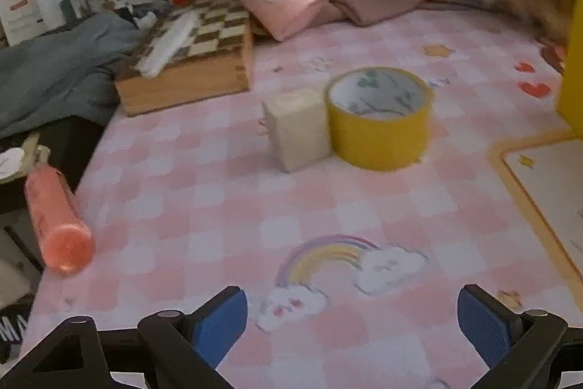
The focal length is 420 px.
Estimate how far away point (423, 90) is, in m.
0.31
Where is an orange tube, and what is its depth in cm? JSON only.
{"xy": [58, 220], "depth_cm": 23.6}
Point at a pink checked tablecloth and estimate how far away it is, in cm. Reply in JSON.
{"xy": [219, 198], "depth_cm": 29.8}
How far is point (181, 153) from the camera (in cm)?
34.4
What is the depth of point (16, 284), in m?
0.43
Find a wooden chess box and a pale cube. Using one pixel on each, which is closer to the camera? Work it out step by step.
Wooden chess box: at (191, 59), depth: about 38.3 cm
Pale cube: at (297, 128), depth: about 29.2 cm
Comparison: 29.2 < 38.3
Closer to the camera: pale cube
